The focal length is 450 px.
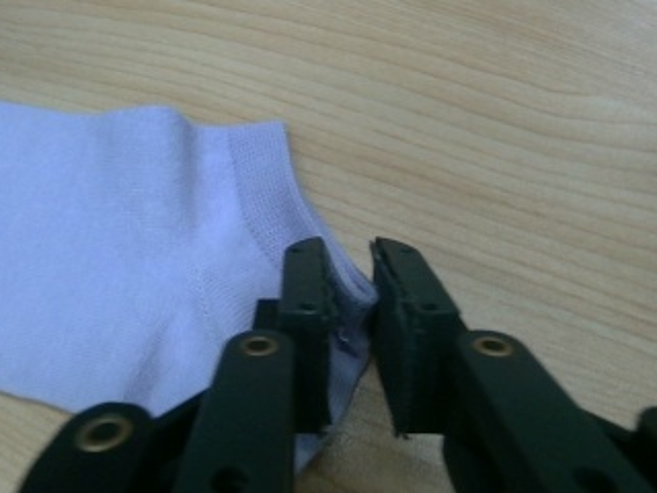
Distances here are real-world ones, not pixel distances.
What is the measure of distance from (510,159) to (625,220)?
0.04 meters

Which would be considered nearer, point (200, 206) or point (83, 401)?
point (83, 401)

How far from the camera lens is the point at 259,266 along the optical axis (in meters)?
0.10

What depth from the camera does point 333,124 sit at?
138 mm

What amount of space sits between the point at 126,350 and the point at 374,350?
1.99 inches

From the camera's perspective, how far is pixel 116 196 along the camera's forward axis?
0.11 m

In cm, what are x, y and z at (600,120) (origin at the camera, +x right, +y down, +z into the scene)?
(8.4, -3.9, 14.0)

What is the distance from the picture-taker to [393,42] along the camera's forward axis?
15.3 cm

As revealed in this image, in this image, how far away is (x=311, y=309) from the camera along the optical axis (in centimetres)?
7.3

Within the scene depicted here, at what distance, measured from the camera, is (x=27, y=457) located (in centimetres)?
9.8

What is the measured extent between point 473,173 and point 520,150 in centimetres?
1.7

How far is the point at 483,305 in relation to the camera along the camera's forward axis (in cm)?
11.5

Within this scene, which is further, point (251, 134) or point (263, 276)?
point (251, 134)

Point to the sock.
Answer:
(60, 237)

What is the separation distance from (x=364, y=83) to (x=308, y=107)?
0.02 metres

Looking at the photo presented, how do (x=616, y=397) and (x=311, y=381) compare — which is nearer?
(x=311, y=381)

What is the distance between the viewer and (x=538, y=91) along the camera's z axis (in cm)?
14.5

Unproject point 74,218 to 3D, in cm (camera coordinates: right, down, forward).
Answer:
(-6.0, -0.7, 10.3)
